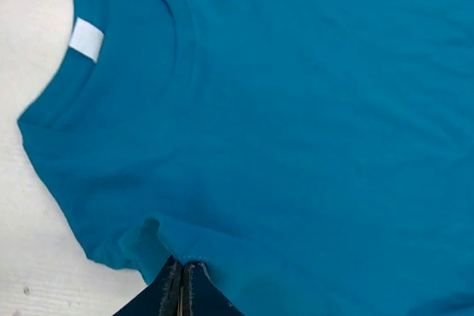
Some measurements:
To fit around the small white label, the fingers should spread 2.3 cm.
